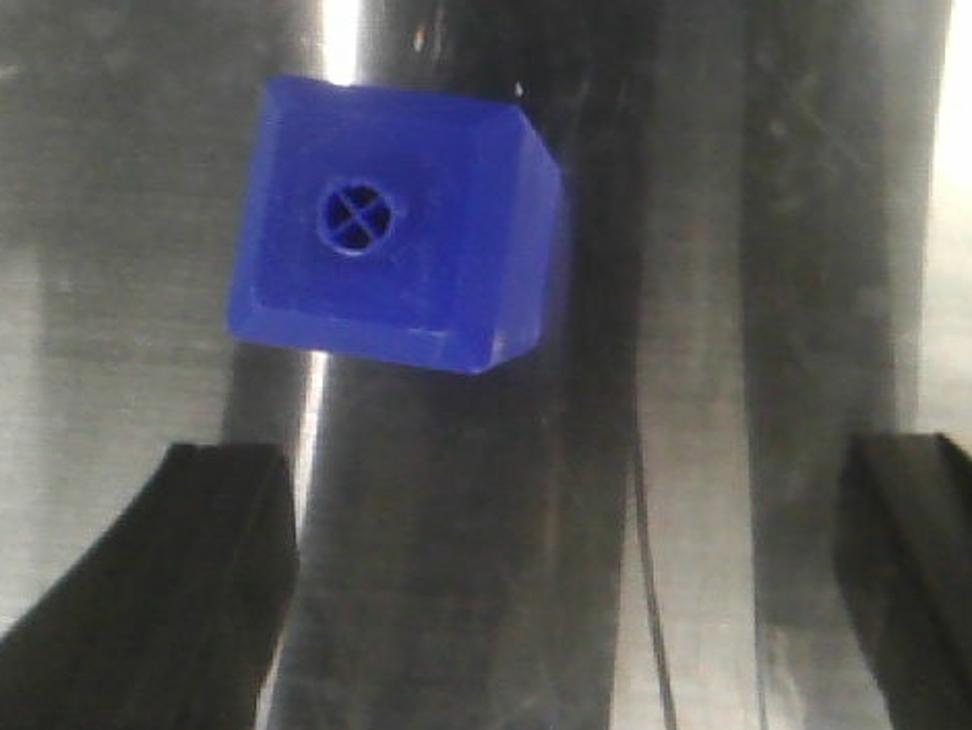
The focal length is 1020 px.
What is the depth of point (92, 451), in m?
0.242
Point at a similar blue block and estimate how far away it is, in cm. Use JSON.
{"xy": [402, 211], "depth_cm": 16.6}
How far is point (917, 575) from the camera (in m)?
0.089
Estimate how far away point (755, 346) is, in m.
0.232
